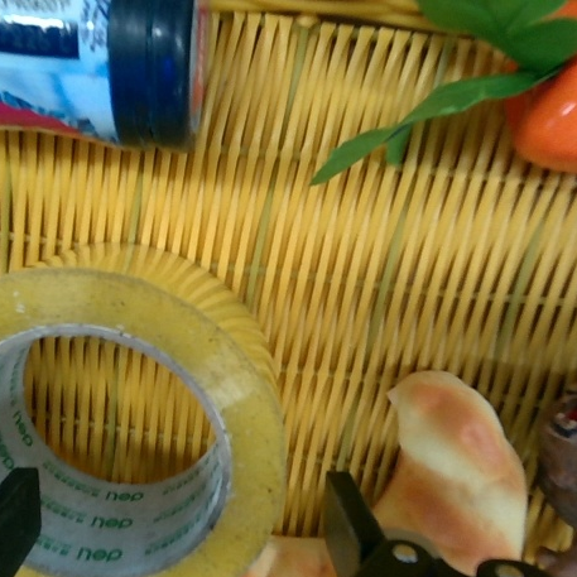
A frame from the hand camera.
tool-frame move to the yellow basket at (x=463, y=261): 9 cm right; 7 cm up; 1 cm forward
